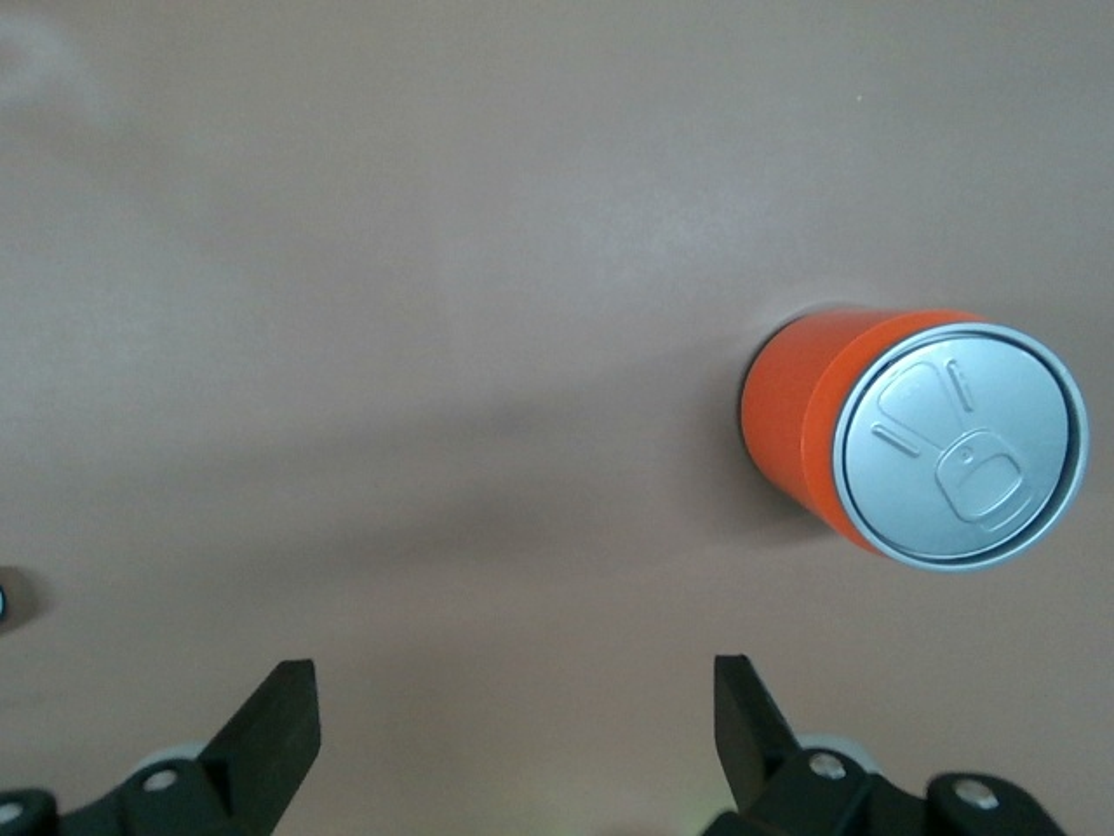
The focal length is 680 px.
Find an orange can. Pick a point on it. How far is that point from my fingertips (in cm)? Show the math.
Where the fingertips would meet: pixel (517, 666), depth ≈ 16.4 cm
Orange can: pixel (926, 431), depth ≈ 43.4 cm
Ahead = object depth − fingertip depth = 43.4 − 16.4 = 27.0 cm
Right of the fingertips ≈ 24.7 cm
Down from the fingertips ≈ -5.3 cm
Total distance = √(ahead² + right² + down²) = √(27.0² + 24.7² + (-5.3)²) = 37.0 cm
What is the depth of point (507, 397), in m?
0.635
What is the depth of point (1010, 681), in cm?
68.1
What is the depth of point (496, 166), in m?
0.600
